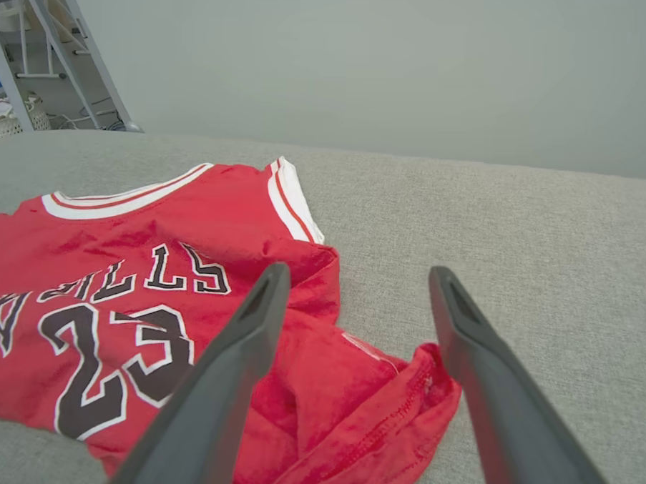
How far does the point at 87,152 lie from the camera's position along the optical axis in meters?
0.457

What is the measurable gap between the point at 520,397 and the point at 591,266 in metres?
0.246

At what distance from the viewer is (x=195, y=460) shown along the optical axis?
5.8 cm

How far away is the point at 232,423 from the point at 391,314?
0.173m

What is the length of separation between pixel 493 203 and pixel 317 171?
17.9cm

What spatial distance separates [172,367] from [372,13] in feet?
1.719

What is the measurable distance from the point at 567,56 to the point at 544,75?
3.4 centimetres

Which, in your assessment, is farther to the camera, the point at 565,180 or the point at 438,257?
the point at 565,180

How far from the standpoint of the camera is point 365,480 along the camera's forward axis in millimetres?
146

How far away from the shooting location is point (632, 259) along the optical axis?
251 millimetres

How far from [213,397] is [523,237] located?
0.279 meters

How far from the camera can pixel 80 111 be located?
1.617 m

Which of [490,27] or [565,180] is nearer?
[565,180]

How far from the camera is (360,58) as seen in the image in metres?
0.544

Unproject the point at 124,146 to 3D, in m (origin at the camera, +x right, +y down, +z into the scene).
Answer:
(-0.256, -0.124, 0.465)

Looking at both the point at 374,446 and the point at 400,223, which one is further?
the point at 400,223

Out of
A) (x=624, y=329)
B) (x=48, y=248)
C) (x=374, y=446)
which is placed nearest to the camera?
(x=374, y=446)

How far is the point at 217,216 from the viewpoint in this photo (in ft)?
0.942

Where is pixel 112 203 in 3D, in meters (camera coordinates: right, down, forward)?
(-0.188, -0.035, 0.323)

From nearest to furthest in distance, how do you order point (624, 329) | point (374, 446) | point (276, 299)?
point (276, 299)
point (374, 446)
point (624, 329)

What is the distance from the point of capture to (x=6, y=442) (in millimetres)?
201

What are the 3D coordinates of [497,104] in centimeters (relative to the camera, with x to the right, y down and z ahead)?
(26.7, -21.2, 51.8)

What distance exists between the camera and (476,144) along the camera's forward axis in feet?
1.877
